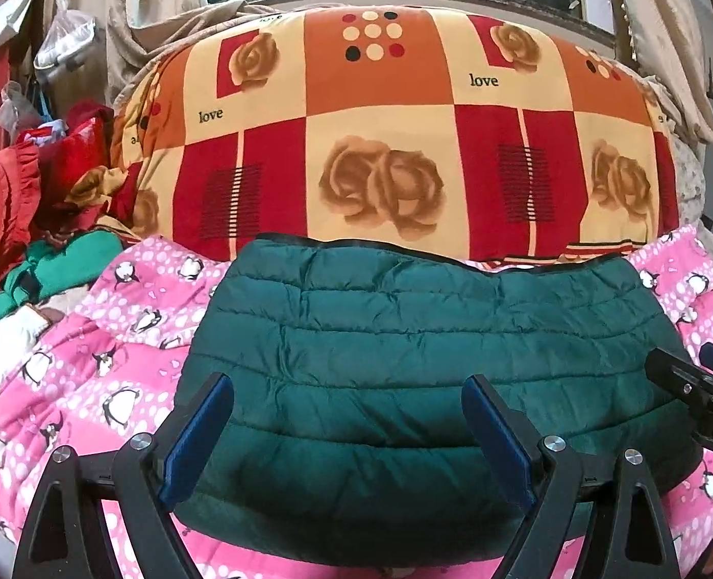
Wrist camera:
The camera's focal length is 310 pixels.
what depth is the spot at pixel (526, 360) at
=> About 18.1 centimetres.
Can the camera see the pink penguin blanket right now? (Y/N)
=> Y.
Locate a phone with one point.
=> Not in the image.
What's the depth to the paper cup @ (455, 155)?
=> Paper cup not found.
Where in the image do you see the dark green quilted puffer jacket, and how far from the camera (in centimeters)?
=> (428, 321), 21.6 centimetres
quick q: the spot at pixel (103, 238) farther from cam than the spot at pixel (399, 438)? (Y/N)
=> Y.
